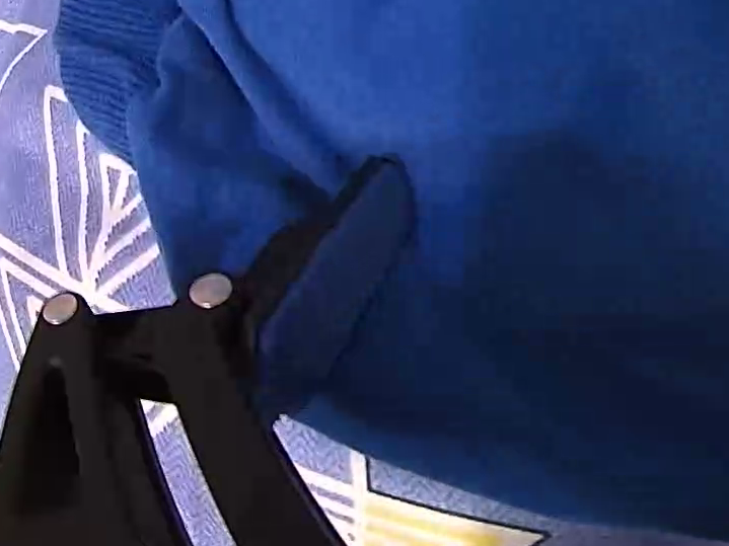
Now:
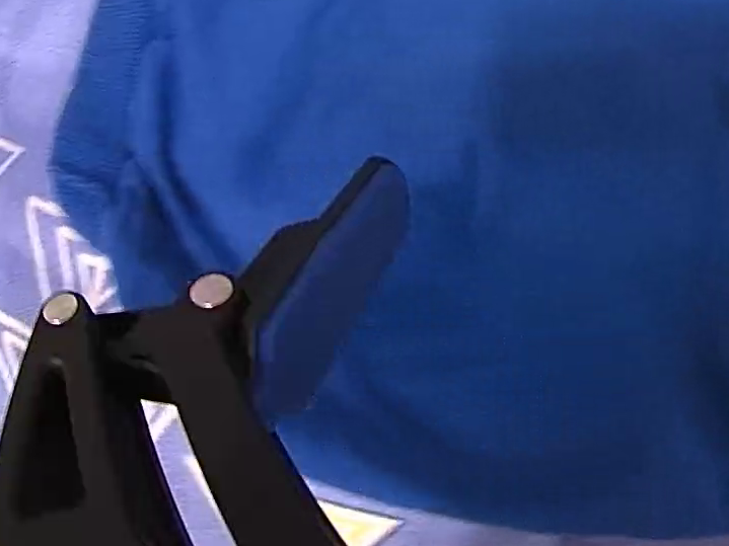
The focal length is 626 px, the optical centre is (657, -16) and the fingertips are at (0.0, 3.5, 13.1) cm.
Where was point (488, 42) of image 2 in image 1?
out of view
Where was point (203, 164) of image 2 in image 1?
[282, 18]
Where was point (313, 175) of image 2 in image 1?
[449, 21]
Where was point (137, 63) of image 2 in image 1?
out of view
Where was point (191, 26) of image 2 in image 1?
out of view
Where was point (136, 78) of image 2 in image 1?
out of view
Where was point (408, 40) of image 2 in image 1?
out of view
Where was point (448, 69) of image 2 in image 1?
out of view
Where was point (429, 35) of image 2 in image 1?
out of view
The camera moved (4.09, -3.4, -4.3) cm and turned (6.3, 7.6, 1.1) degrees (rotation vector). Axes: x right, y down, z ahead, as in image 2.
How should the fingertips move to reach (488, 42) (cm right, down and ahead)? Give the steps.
In image 1: out of view, so can't triangulate
Depth by eye ≈ 17.8 cm
Right of the camera = (x − centre x) × depth ÷ focal length = (488 − 657) × 17.8 ÷ 626 = -4.8 cm
Down from the camera = (y − centre y) × depth ÷ focal length = (42 − (-16)) × 17.8 ÷ 626 = 1.6 cm
Offset = (right, down, depth) − fingertips = (-4.8, 1.6, 17.8) − (0.0, 3.5, 13.1) = (-4.8, -1.9, 4.7) cm
Between the fingers? no
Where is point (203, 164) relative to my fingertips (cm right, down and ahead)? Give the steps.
In image 1: (282, 18)
Lens distortion: too large to triangulate
Depth by eye ≈ 13.0 cm
Right of the camera ≈ -12.2 cm
Down from the camera ≈ 4.8 cm
Offset = (right, down, depth) − fingertips = (-12.2, 4.8, 13.0) − (0.0, 3.5, 13.1) = (-12.2, 1.3, -0.1) cm
Between the fingers? no
